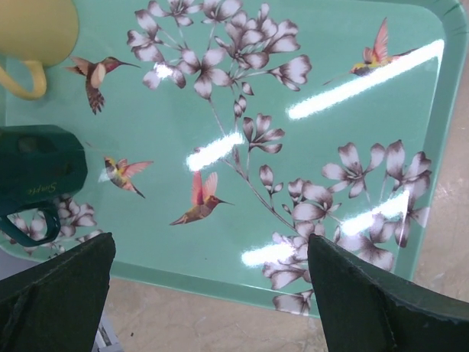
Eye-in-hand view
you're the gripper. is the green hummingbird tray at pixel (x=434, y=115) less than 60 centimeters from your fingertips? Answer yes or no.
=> Yes.
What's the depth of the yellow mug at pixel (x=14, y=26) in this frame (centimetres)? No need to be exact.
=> About 26 centimeters.
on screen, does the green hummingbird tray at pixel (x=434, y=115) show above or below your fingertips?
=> Above.
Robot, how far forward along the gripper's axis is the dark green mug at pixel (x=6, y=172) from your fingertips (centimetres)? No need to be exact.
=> About 10 centimeters.
